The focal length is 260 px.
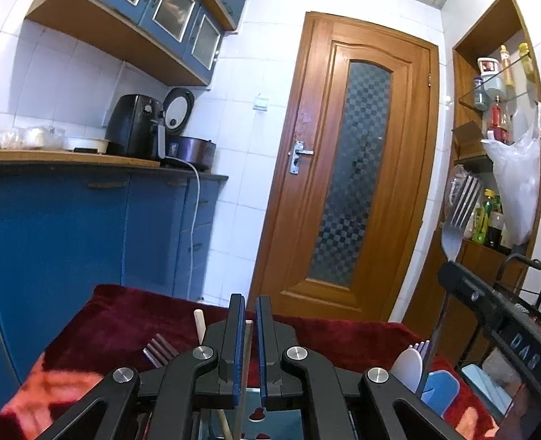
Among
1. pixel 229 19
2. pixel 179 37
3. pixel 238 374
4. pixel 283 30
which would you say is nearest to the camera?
pixel 238 374

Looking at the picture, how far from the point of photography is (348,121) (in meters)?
1.282

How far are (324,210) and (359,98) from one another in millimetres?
661

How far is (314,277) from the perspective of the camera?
141.2 centimetres

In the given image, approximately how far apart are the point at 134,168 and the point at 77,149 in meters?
0.242

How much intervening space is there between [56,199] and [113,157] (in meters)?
0.202

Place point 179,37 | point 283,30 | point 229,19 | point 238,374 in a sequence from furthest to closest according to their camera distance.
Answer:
point 283,30 > point 229,19 > point 179,37 > point 238,374

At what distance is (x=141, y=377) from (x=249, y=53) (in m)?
1.655

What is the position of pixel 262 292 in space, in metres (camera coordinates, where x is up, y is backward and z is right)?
(-0.416, -1.446, -0.042)

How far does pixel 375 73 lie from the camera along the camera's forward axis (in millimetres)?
1220

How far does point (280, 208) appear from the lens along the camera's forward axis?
138.6cm

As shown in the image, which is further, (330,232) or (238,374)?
(330,232)

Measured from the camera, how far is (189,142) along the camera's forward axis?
1.191 m

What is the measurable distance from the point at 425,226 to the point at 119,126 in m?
1.586

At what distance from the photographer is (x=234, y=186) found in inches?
56.74

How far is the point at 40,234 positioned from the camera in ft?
1.285

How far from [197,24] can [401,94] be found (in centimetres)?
116.0

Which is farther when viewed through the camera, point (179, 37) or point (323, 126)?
point (323, 126)

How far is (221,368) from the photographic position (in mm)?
71

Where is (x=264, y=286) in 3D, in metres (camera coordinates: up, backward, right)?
(-0.378, -1.445, -0.033)

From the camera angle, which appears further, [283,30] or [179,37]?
[283,30]

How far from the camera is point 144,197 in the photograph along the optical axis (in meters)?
0.773

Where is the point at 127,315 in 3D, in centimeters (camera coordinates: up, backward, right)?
(-13.1, -30.0, -19.7)
